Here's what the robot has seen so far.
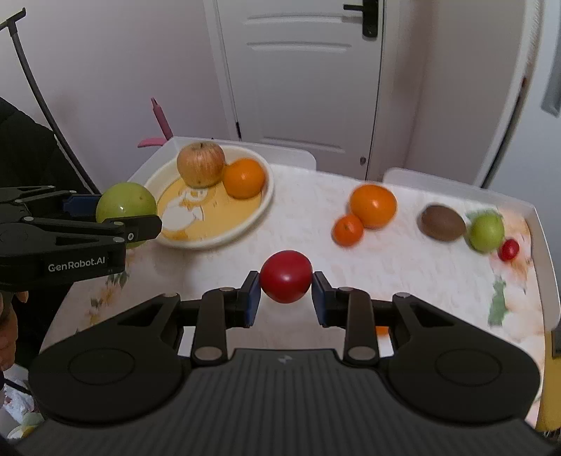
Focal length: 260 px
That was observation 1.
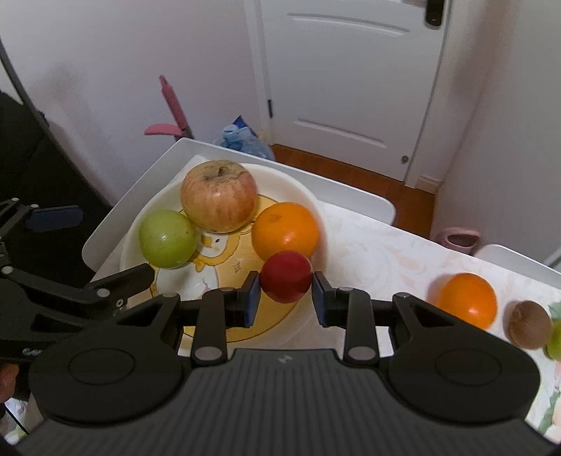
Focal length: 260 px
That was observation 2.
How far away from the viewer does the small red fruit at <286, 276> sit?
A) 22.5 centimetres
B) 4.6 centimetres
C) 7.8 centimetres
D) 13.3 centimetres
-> D)
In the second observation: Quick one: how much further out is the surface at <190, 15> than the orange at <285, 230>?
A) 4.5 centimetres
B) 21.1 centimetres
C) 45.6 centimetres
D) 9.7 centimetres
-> C)
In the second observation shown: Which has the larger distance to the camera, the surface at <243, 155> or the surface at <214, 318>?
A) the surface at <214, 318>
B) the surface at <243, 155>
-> B)
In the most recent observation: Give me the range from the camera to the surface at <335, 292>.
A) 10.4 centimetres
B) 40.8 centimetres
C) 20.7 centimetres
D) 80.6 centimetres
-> A)
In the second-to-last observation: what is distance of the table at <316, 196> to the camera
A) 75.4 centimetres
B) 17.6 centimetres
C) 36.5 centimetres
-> C)
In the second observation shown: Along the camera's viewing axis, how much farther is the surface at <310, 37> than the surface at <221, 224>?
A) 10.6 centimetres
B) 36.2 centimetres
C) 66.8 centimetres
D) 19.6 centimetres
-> C)
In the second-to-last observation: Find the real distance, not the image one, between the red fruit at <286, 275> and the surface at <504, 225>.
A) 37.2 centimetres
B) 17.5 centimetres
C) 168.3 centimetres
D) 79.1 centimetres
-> A)
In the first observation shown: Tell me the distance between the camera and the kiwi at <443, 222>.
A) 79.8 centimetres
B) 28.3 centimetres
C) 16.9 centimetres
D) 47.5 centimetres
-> B)
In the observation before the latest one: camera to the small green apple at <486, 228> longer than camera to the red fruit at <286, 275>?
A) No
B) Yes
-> B)
